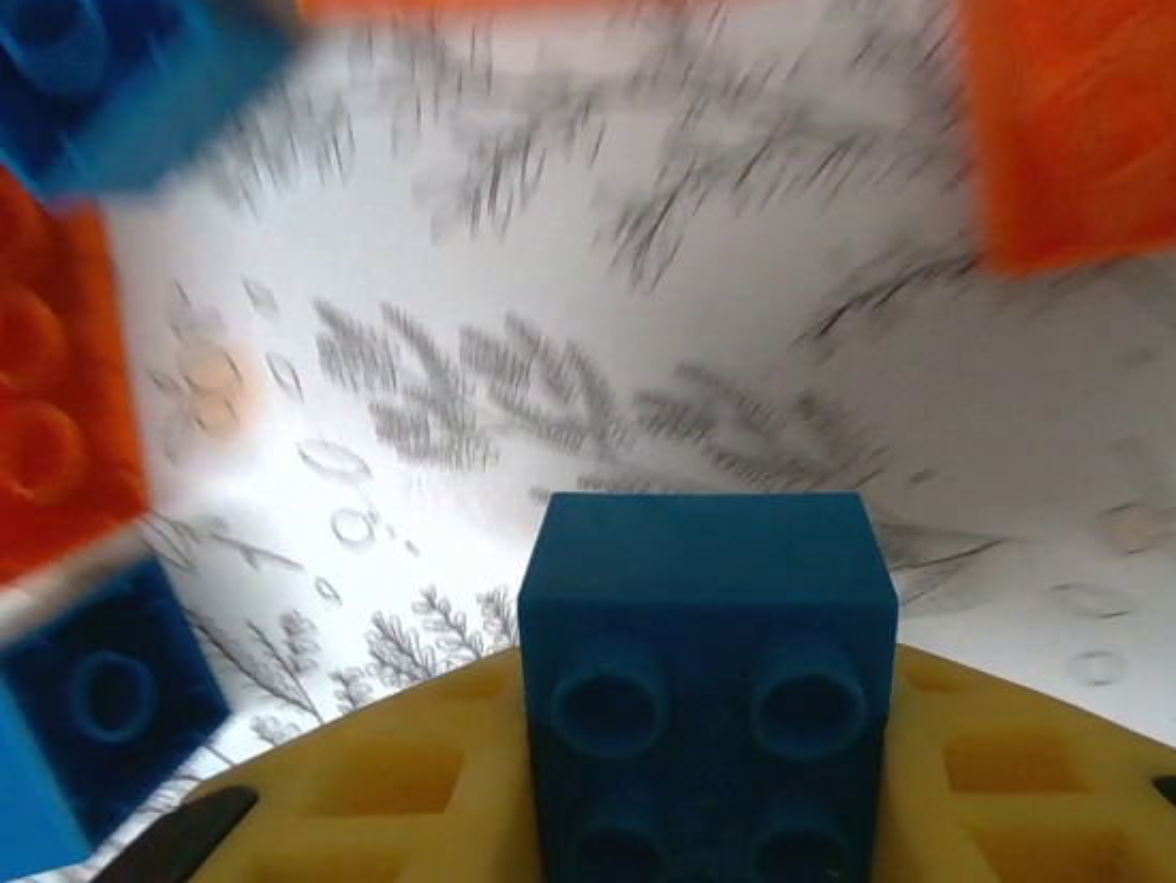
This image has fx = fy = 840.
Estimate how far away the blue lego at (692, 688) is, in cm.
7.2
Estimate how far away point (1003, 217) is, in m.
0.10
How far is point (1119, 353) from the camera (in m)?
0.12
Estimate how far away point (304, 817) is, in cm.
6.0
